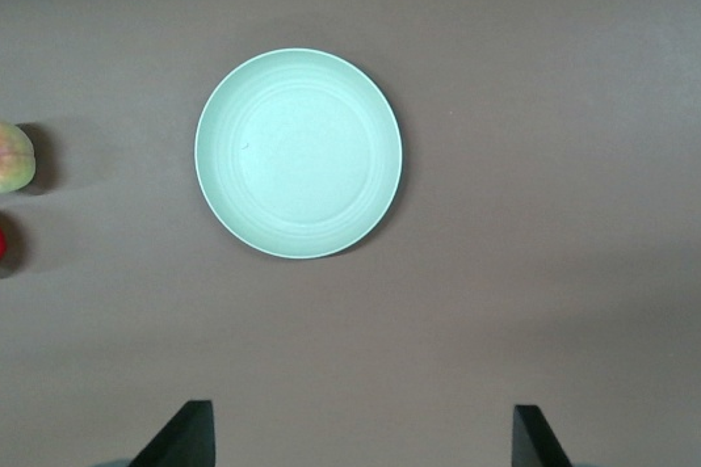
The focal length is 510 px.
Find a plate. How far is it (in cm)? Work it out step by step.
Pixel: (297, 148)
Edges: (297, 49), (297, 257)
Size in the image = 257 - 49 = 208 px
Real size ≈ 22.7 cm
Distance from the camera = focal length · real size / size in the image = 510 · 22.7 / 208 = 55.7 cm
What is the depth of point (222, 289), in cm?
59.6
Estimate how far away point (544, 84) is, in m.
0.562
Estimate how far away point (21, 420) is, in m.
0.619
